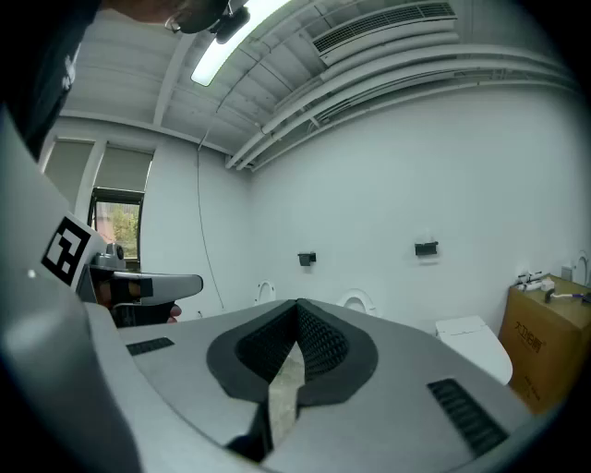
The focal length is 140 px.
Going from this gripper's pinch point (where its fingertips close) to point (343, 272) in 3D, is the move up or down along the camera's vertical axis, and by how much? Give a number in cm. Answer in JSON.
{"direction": "down", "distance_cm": 34.4}

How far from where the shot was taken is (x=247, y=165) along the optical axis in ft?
7.10

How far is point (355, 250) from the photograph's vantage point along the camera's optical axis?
4.119 feet

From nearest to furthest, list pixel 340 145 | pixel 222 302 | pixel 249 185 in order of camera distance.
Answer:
pixel 340 145, pixel 222 302, pixel 249 185

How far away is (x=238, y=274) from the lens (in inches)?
77.57

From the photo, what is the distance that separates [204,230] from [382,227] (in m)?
2.09

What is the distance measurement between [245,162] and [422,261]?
2.46m

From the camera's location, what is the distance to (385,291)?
106.1 centimetres

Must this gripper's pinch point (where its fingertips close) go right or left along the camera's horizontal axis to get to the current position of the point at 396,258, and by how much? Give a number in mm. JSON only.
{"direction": "right", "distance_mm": 844}

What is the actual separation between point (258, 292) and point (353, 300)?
3.748 feet

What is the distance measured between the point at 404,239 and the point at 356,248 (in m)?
0.42

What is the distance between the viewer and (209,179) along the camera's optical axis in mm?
1811

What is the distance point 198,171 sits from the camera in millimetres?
1691

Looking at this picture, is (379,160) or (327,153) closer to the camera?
(379,160)

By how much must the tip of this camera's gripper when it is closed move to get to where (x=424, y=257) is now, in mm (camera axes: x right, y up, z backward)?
(1024, -143, -780)

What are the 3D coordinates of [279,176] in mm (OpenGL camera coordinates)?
(-253, 796, -1907)

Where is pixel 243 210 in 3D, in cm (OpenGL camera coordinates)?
(-87.6, 36.9, -218.4)

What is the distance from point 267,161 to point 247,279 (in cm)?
185.0

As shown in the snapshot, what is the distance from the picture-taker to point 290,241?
1.75 meters

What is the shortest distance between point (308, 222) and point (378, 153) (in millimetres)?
1003

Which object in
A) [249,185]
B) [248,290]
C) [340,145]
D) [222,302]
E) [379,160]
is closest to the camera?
[379,160]

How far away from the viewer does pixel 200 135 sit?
60.54 inches

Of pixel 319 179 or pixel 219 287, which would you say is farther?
pixel 219 287

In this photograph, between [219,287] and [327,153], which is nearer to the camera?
[327,153]

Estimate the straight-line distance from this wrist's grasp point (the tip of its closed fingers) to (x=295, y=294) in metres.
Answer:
1.73

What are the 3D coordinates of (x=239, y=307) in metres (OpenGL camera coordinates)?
(-0.863, -1.118, -1.876)

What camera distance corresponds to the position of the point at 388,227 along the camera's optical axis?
1.08 m
